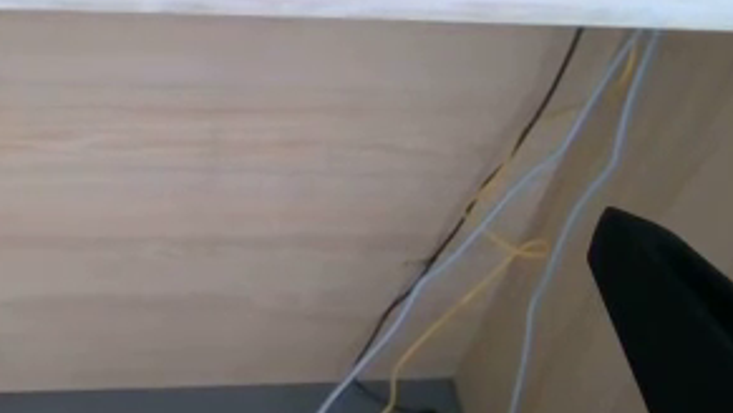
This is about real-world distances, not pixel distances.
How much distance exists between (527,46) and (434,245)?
29.5 cm

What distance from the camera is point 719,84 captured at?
2.675 feet

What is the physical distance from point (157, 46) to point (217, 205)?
22.5cm

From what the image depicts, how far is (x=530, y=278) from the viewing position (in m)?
1.100

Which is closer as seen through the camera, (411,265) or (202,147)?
(202,147)

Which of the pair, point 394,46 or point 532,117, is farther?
point 532,117

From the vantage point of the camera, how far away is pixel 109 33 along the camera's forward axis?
78.8 cm

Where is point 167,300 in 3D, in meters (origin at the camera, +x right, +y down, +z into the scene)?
(-0.256, 0.124, 1.066)

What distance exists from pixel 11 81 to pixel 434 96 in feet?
1.440

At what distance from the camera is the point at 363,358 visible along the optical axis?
123.1cm

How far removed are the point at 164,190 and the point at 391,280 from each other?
35.0cm

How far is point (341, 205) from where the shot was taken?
1.016 metres

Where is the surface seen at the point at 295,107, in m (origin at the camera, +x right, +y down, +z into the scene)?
(-0.075, -0.103, 0.900)

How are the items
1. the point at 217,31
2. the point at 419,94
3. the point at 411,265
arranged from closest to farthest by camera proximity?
the point at 217,31, the point at 419,94, the point at 411,265

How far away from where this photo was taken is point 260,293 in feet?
3.603

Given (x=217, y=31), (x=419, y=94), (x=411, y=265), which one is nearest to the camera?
(x=217, y=31)

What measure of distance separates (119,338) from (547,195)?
0.576m

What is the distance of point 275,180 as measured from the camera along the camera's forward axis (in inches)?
38.01

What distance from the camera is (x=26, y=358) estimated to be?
108.7cm

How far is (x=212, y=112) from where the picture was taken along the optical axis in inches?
34.58

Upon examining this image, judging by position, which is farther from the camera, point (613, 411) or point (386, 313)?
point (386, 313)

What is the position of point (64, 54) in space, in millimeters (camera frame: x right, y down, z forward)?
(-289, -146, 787)

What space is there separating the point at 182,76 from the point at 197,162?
0.115 meters
